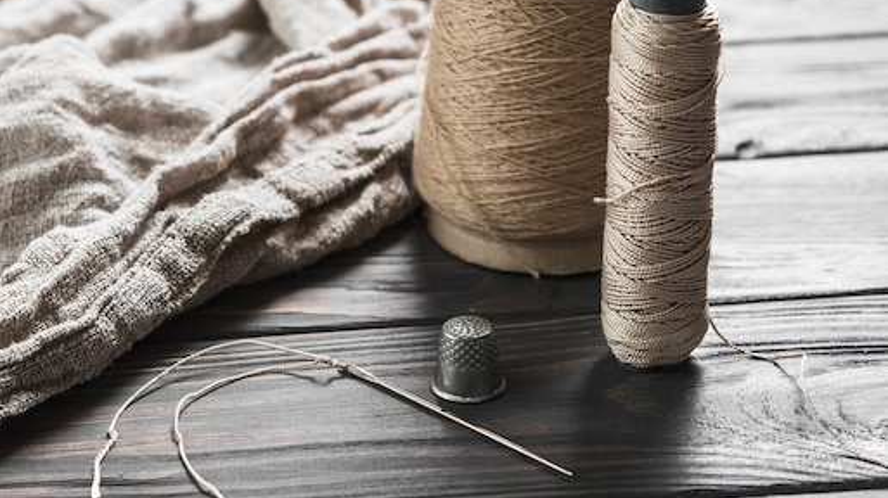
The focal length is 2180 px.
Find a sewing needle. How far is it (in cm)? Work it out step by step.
Pixel: (449, 415)
Endpoints: (336, 362), (572, 474)
Apparent size = sqrt((572 - 336)**2 + (474 - 362)**2) = 261 px
Real size ~ 6.9 cm
Depth = focal length * real size / apparent size = 2180 * 6.9 / 261 = 57.6 cm
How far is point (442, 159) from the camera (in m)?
0.610
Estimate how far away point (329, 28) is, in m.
0.696
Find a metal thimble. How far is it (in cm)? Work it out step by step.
Pixel: (468, 362)
Endpoints: (466, 315), (468, 402)
Apparent size = sqrt((468 - 466)**2 + (402 - 315)**2) = 87 px
Real size ~ 2.2 cm
Depth = focal length * real size / apparent size = 2180 * 2.2 / 87 = 55.1 cm
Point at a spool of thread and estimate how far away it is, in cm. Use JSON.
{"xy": [660, 161], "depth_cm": 54.9}
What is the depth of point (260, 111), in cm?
63.4
